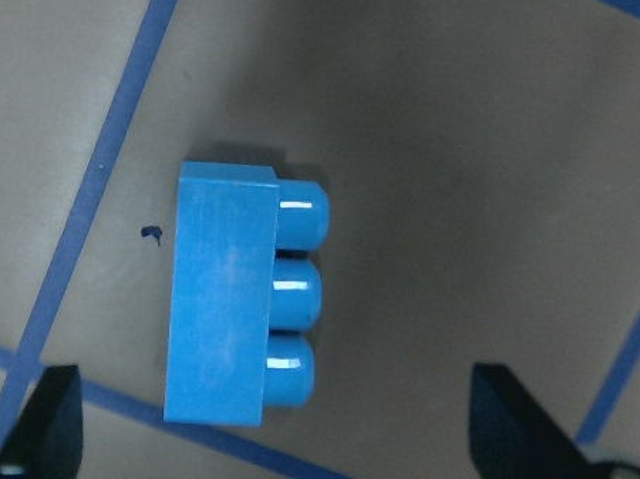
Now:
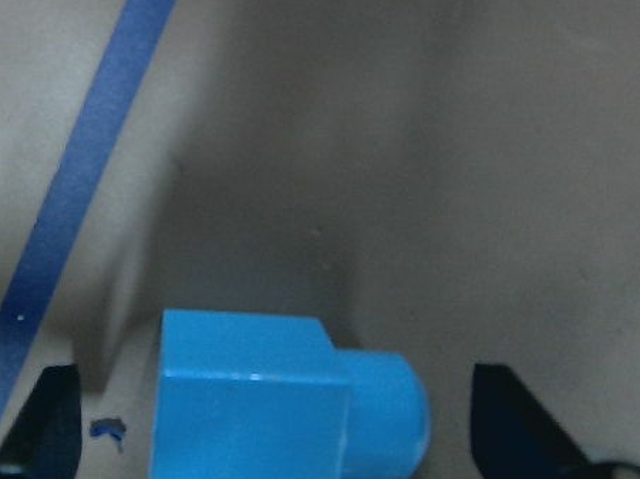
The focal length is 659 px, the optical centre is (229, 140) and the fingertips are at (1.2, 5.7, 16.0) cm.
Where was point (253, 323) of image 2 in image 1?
[233, 165]
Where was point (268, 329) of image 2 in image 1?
[240, 168]
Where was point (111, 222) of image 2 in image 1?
[151, 111]
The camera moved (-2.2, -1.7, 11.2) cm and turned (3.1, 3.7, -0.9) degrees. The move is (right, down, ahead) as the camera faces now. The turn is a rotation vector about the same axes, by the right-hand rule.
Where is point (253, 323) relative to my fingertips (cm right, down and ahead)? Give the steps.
Same point in image 1: (233, 165)
Lens distortion: small
With the camera's turn undone = (233, 165) rotated by (-3.1, -3.7, 0.9) degrees = (190, 201)
Shift in y = 201 - 323 = -122 px
Pixels from centre = 201 - 140 = 61 px
Depth = (focal length × move down - pixels from centre × move ahead) / shift = (659 × (-1.7) - 61 × 11.2) / (-122) = (-1120.3 - 683.2) / (-122) = -1803.5 / (-122) = 14.8 cm
Right of the camera = (x - centre x) × depth / focal length = (253 - 229) × 14.8 / 659 = 0.5 cm
Down from the camera = (y - centre y) × depth / focal length = (323 - 140) × 14.8 / 659 = 4.1 cm
From the fingertips = (right, down, depth) - fingertips = (0.5, 4.1, 14.8) - (1.2, 5.7, 16.0) = (-0.7, -1.6, -1.2) cm
Between the fingers? maybe
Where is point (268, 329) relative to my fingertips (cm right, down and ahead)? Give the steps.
Same point in image 1: (240, 168)
Lens distortion: small
With the camera's turn undone = (240, 168) rotated by (-3.1, -3.7, 0.9) degrees = (197, 204)
Shift in y = 204 - 329 = -125 px
Pixels from centre = 204 - 140 = 64 px
Depth = (focal length × move down - pixels from centre × move ahead) / shift = (659 × (-1.7) - 64 × 11.2) / (-125) = (-1120.3 - 716.8) / (-125) = -1837.1 / (-125) = 14.7 cm
Right of the camera = (x - centre x) × depth / focal length = (268 - 229) × 14.7 / 659 = 0.9 cm
Down from the camera = (y - centre y) × depth / focal length = (329 - 140) × 14.7 / 659 = 4.2 cm
From the fingertips = (right, down, depth) - fingertips = (0.9, 4.2, 14.7) - (1.2, 5.7, 16.0) = (-0.3, -1.5, -1.3) cm
Between the fingers? maybe
